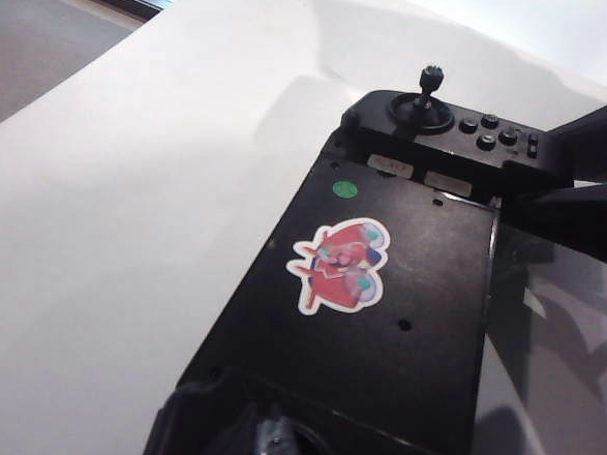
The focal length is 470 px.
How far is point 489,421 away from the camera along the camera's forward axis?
171mm

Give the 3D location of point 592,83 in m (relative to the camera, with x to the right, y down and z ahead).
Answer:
(0.252, -0.126, 0.412)

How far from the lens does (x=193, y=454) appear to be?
4.68 inches

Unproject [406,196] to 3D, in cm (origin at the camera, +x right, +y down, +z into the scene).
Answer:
(4.3, -1.3, 19.5)

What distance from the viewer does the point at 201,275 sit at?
0.182 metres

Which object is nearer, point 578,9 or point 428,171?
point 428,171

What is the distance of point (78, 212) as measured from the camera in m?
0.187

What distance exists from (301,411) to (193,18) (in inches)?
10.45

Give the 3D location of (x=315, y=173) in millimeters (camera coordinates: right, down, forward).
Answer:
(5, -23, 197)

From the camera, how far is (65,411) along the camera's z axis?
0.140 meters

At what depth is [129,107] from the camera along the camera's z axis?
0.770 ft

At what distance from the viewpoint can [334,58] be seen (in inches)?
12.47

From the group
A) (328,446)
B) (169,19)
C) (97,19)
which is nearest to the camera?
(328,446)

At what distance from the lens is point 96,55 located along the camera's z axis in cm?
141.5

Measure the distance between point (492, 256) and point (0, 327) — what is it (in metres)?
0.174

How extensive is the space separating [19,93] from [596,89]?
51.32 inches

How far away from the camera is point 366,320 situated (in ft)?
0.496

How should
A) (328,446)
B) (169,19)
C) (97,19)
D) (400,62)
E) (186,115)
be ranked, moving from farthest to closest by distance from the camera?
(97,19) > (400,62) > (169,19) > (186,115) > (328,446)

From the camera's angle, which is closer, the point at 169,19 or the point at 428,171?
the point at 428,171

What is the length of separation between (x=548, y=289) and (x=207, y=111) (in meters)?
0.192

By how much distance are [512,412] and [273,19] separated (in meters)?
0.283

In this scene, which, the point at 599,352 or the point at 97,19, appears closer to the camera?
the point at 599,352

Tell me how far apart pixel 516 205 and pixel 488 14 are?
12.11 inches
